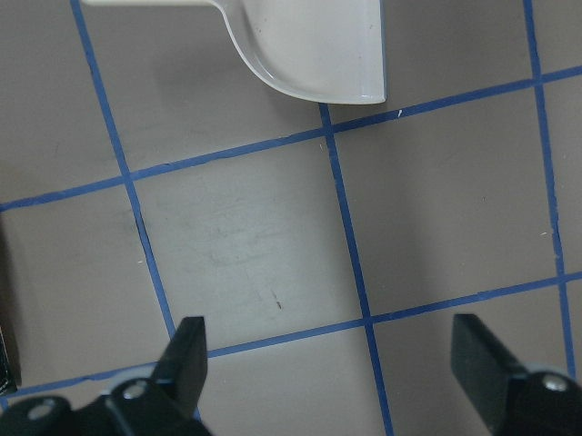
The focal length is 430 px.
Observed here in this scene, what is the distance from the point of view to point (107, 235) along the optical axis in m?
0.503

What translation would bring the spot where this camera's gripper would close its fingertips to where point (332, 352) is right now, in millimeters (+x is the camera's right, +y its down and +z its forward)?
(31, 130, 368)

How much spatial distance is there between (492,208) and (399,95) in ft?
0.558

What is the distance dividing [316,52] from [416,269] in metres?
0.275

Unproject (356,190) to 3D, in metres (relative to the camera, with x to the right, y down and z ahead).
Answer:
(0.067, -0.031, 0.492)

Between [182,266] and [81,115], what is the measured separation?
20.6 cm

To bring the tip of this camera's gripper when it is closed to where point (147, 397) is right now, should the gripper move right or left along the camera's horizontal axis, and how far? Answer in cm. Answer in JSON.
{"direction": "left", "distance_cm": 4.5}

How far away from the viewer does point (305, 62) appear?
0.465 meters

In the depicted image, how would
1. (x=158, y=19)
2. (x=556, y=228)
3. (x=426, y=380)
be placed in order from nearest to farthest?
1. (x=158, y=19)
2. (x=556, y=228)
3. (x=426, y=380)

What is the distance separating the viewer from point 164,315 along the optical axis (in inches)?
20.48

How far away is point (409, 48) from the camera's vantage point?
18.32 inches

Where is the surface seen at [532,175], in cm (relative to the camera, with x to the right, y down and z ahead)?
(26.9, -4.7, 48.8)

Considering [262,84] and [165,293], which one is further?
[165,293]

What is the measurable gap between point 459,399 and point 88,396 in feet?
1.547

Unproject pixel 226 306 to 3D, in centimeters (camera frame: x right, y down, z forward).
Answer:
(-8.7, 10.9, 51.7)

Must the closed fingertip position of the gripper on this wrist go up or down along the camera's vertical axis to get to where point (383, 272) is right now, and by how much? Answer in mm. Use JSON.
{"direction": "down", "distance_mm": 27}

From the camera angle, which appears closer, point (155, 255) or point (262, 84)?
point (262, 84)

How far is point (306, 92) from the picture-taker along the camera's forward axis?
1.524 ft

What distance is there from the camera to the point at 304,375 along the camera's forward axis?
20.97 inches

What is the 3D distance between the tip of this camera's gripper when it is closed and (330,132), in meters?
0.350

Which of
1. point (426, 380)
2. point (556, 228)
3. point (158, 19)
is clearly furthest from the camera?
point (426, 380)

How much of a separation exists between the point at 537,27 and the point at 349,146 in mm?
240

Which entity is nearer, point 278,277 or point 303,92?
point 303,92

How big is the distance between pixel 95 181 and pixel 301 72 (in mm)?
268

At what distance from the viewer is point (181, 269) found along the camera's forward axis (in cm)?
51.0

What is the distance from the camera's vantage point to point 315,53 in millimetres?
463

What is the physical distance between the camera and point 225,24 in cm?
46.1
